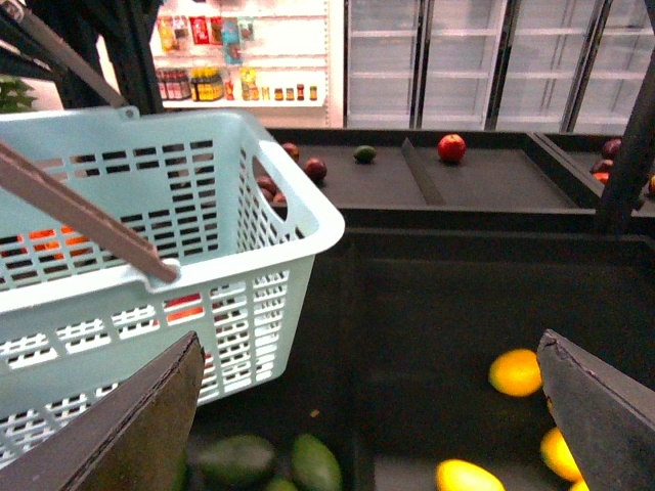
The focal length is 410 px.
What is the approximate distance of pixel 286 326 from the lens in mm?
357

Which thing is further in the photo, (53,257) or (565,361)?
(53,257)

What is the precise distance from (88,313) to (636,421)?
25.0 cm

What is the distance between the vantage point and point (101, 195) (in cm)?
45.8

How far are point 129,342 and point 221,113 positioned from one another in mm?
303

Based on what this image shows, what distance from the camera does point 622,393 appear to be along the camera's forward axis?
0.244 feet

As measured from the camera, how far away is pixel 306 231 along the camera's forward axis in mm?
328

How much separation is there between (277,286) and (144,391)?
0.236 m

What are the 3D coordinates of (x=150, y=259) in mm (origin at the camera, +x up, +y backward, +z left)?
(-5, -225, 98)

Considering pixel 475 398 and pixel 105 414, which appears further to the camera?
pixel 475 398

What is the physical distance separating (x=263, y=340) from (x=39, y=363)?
0.166m

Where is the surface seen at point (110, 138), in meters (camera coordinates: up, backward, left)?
(0.122, -0.443, 0.239)

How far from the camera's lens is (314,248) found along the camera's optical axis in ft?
0.898

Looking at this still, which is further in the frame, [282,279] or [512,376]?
[512,376]

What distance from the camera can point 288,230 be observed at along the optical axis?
0.371 meters

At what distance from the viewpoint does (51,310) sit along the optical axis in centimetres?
21.7

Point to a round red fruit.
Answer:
(450, 147)

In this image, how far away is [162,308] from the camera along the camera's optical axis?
0.851ft
